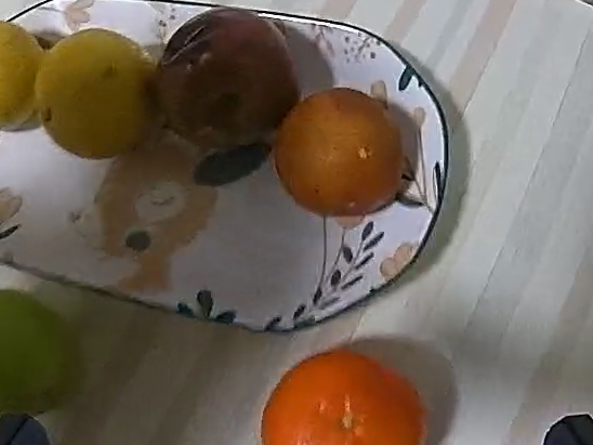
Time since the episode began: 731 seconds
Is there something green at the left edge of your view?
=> Yes, a green round fruit
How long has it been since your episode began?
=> 731 seconds
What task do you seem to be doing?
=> Moving fruit to or from a plate
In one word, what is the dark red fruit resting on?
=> Plate
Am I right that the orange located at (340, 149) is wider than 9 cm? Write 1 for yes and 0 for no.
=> 0
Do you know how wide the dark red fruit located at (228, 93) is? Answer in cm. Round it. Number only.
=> 6
